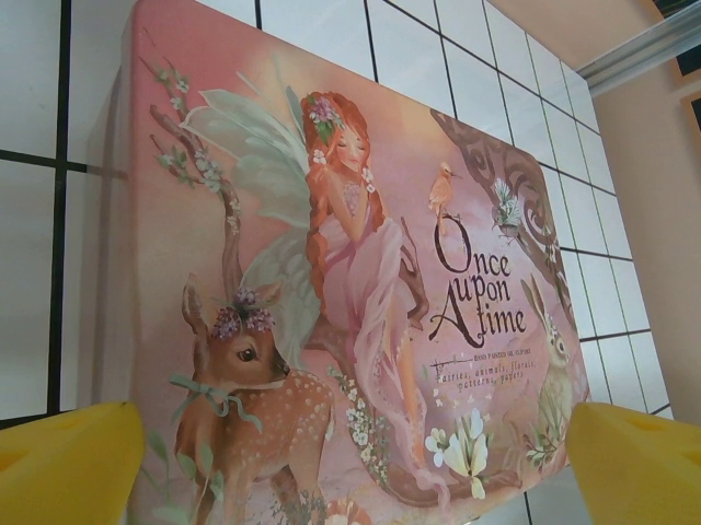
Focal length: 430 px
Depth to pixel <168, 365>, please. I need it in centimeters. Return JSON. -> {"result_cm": 10.7}
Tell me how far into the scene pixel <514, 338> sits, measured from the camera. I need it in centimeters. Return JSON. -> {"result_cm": 21.3}
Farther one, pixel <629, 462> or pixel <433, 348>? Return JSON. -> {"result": "pixel <433, 348>"}
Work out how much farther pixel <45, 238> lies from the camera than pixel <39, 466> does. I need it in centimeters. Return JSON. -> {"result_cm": 10.2}
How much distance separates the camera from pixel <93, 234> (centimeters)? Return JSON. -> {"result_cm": 18.1}
